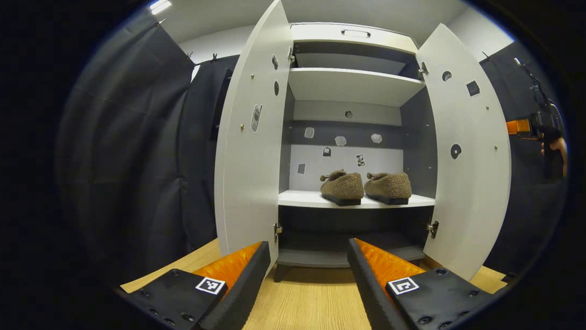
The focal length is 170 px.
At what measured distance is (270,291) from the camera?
453 mm

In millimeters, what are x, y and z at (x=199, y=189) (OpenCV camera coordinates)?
(-602, 178, 972)

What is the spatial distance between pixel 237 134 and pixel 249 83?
3.91 inches

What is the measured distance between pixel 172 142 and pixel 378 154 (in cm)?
111.9

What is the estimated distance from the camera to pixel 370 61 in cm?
53.3

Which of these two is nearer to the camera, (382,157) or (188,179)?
(382,157)

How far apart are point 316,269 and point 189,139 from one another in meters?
1.064

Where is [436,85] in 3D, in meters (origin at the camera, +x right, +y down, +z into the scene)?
(0.422, -0.274, 0.324)

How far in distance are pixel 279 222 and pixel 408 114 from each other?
2.207 feet

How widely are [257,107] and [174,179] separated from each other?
0.891 meters

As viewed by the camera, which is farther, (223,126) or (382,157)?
(382,157)

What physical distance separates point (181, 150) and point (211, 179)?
285mm

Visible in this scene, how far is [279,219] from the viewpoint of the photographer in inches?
18.71

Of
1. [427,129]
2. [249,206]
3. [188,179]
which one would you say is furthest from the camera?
[188,179]

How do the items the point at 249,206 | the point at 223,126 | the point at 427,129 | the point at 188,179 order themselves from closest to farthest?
the point at 223,126
the point at 249,206
the point at 427,129
the point at 188,179

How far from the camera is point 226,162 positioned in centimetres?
20.2

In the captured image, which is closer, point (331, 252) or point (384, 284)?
point (384, 284)

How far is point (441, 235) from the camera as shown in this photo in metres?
0.301

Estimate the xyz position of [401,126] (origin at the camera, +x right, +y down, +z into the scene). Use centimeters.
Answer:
(48.3, -20.0, 64.0)

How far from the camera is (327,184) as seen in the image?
473 mm

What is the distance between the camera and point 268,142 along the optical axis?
0.363m

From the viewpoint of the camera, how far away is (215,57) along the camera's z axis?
1066mm

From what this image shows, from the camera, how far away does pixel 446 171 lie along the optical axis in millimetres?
327
